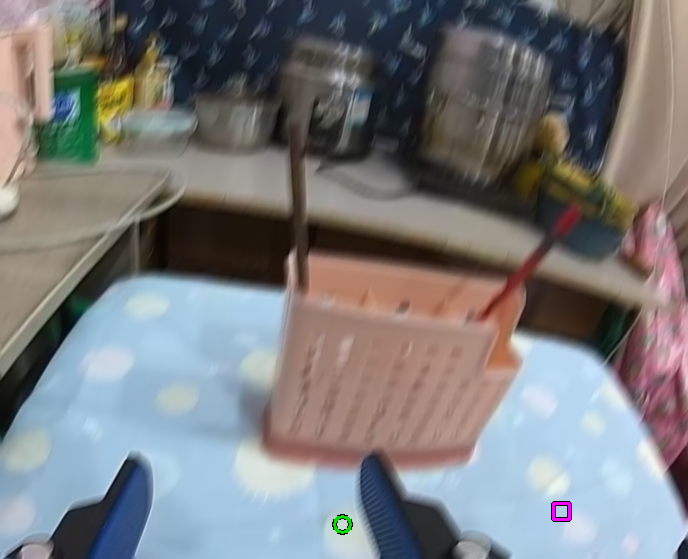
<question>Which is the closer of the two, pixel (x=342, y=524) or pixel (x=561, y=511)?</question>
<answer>Pixel (x=342, y=524).</answer>
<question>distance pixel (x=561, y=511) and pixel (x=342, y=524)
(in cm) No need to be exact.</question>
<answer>21 centimeters.</answer>
